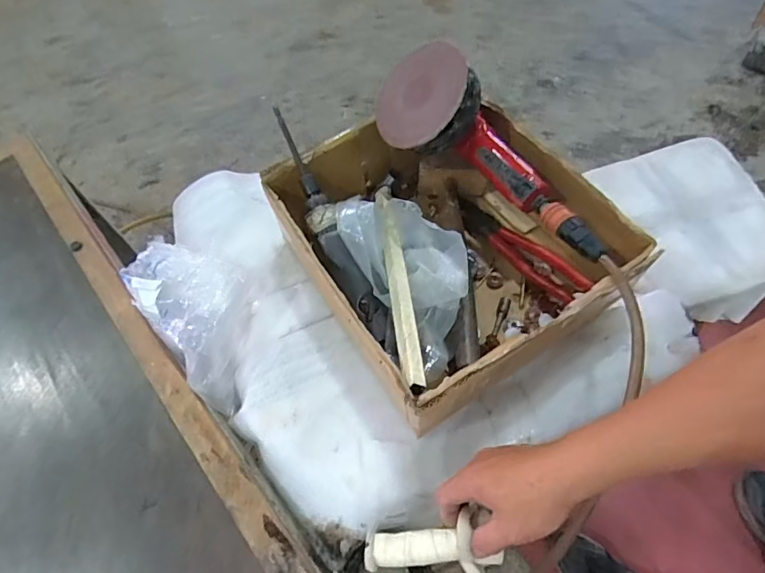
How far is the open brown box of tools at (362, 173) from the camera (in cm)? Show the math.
Opposite edges: (401, 411), (656, 239)
Actual size across the line of sight: about 34.0 cm
Size in pixels = sqrt((656 - 401)^2 + (411 - 239)^2) = 308 px
Focal length: about 500 px
Distance from the camera = focal length * actual size / size in pixels = 500 * 34.0 / 308 = 55.2 cm
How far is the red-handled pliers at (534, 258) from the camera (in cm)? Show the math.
Opposite edges: (460, 199), (584, 291)
Actual size across the line of sight: about 18.5 cm
Size in pixels = sqrt((584 - 460)^2 + (291 - 199)^2) = 154 px
Distance from the camera = focal length * actual size / size in pixels = 500 * 18.5 / 154 = 60.1 cm
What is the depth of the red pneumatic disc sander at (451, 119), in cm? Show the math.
Opposite edges: (430, 43), (593, 261)
Actual size across the line of sight: about 29.1 cm
Size in pixels = sqrt((593 - 430)^2 + (261 - 43)^2) = 272 px
Distance from the camera = focal length * actual size / size in pixels = 500 * 29.1 / 272 = 53.5 cm
